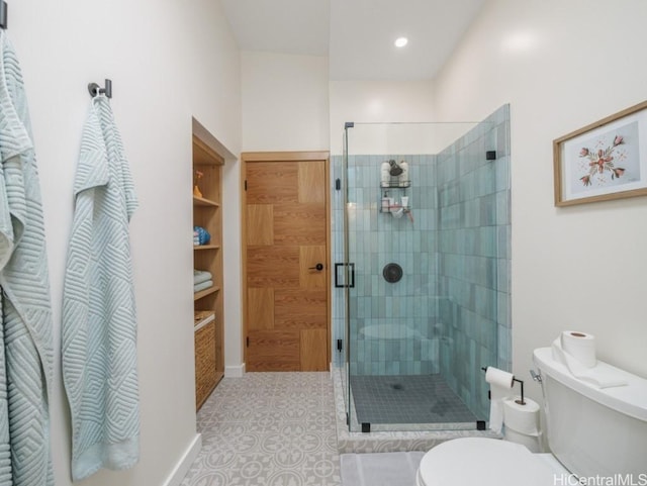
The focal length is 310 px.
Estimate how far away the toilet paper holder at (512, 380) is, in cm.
129.3
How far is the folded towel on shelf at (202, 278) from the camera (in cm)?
233.2
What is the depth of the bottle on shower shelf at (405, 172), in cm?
223.0
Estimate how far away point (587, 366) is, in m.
0.963
